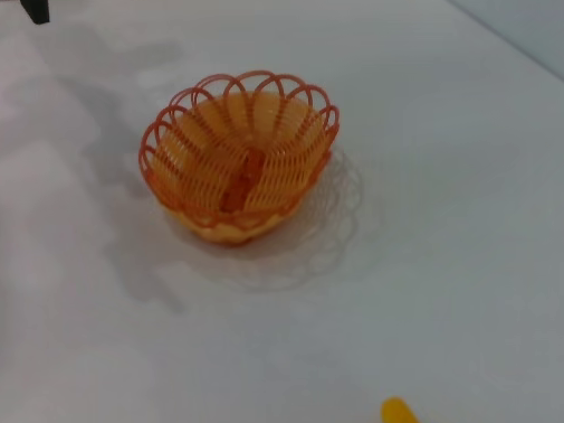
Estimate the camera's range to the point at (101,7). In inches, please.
About 28.4 in from the camera.
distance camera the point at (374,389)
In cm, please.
Looks like 33.9 cm.
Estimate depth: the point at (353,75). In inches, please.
About 24.1 in.
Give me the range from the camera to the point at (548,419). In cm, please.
I'd say 32.8 cm.
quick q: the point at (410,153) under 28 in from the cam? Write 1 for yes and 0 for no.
1
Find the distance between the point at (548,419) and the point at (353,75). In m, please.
It's about 0.367 m.
